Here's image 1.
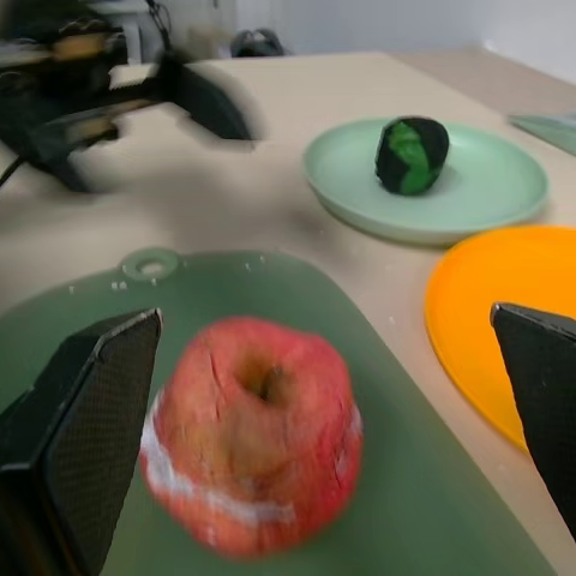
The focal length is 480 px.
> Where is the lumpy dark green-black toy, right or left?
right
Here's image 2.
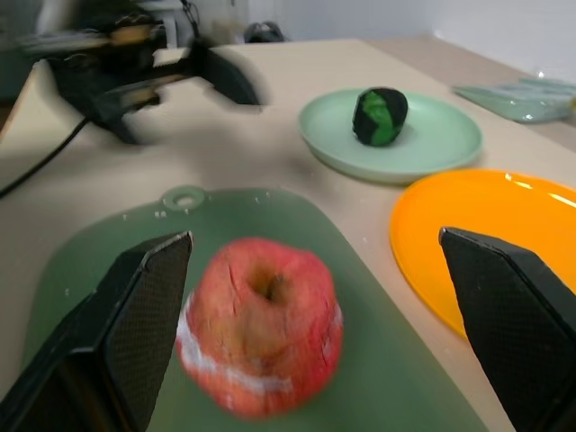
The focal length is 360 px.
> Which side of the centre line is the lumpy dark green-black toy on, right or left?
right
